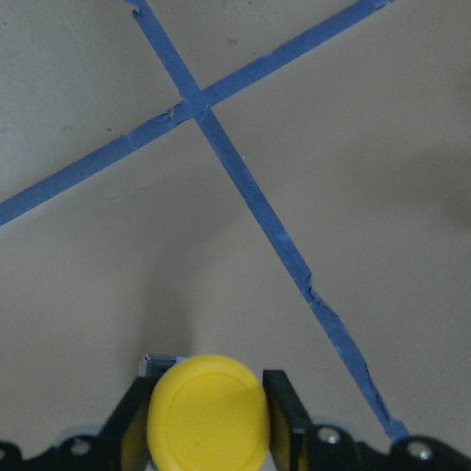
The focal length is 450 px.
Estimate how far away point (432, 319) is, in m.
0.228
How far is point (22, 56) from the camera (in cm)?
23.3
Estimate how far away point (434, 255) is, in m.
0.231
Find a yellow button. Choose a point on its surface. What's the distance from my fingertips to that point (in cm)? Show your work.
Where the fingertips would meet: pixel (206, 403), depth ≈ 16.0 cm
Yellow button: pixel (207, 414), depth ≈ 14.0 cm
Ahead = object depth − fingertip depth = 14.0 − 16.0 = -2.0 cm
Right of the fingertips ≈ -0.1 cm
Down from the fingertips ≈ -0.4 cm
Distance = √(ahead² + right² + down²) = √((-2.0)² + (-0.1)² + (-0.4)²) = 2.0 cm
